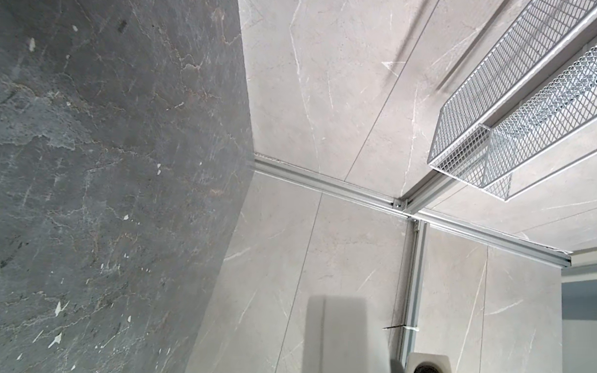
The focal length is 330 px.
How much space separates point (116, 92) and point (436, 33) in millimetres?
347

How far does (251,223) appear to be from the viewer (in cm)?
86.4

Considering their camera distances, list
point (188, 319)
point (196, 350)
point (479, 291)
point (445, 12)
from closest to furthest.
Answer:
point (445, 12) → point (188, 319) → point (196, 350) → point (479, 291)

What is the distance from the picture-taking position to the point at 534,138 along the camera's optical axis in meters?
0.409

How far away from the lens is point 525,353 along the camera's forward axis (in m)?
0.793

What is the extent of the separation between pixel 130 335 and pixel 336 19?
418 millimetres

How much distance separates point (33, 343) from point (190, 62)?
0.770ft

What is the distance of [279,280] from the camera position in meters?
0.830

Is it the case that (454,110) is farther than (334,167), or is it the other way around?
(334,167)

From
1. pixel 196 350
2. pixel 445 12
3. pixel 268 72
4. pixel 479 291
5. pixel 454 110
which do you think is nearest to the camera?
pixel 445 12

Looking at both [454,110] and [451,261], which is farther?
[451,261]

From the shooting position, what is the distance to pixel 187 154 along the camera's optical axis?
0.394 meters

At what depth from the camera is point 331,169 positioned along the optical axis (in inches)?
32.97

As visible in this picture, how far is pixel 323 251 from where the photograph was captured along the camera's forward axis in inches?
33.74

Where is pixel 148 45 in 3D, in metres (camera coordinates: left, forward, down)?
(0.104, 0.263, -0.094)

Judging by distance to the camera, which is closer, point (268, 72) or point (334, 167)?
point (268, 72)

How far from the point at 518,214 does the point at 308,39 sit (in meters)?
0.644

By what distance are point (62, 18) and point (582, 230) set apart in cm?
99.0

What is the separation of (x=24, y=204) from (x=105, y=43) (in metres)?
0.095

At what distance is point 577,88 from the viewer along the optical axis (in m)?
0.341

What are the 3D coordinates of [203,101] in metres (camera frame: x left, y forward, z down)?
(0.101, 0.393, -0.088)

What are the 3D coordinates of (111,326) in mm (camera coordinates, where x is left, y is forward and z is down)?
(166, 332, 120)

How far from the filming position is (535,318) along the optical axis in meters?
0.825
